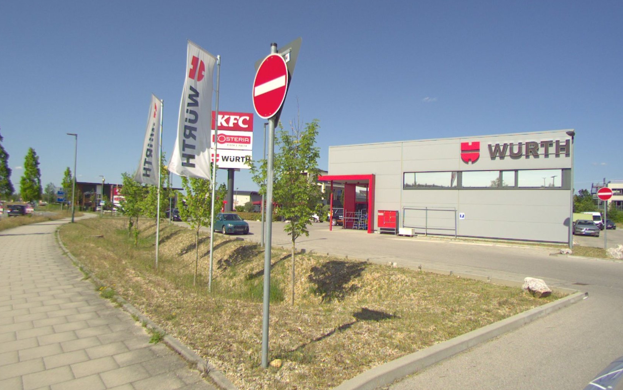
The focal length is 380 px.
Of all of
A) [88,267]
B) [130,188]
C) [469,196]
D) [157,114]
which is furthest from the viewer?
[130,188]

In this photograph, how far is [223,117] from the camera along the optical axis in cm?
7136

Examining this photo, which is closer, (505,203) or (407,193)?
(505,203)

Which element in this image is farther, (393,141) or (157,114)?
(393,141)

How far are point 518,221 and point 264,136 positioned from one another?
16.7m

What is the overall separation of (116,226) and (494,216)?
124ft

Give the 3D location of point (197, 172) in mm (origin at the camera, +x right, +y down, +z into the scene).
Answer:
(-3686, -701, 12051)

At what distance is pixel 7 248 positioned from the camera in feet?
38.5

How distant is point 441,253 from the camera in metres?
16.8

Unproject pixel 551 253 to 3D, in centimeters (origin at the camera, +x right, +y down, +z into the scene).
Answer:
(1088, 254, 1756)

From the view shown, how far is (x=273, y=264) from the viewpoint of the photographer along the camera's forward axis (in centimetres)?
1542

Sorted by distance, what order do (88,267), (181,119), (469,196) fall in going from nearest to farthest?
1. (88,267)
2. (181,119)
3. (469,196)

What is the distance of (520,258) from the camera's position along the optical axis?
15.7 meters

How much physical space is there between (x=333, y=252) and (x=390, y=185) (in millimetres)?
13209

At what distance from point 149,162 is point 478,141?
797 inches

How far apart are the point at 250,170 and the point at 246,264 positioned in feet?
23.2

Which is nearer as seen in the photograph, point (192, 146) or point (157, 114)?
point (192, 146)

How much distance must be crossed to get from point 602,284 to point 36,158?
43.0 metres

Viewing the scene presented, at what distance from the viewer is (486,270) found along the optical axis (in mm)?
12260

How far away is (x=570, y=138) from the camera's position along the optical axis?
2276cm

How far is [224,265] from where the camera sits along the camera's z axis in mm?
17302

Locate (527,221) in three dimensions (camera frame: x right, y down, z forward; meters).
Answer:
(13.27, 1.59, 23.80)

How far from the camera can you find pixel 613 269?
13.1m
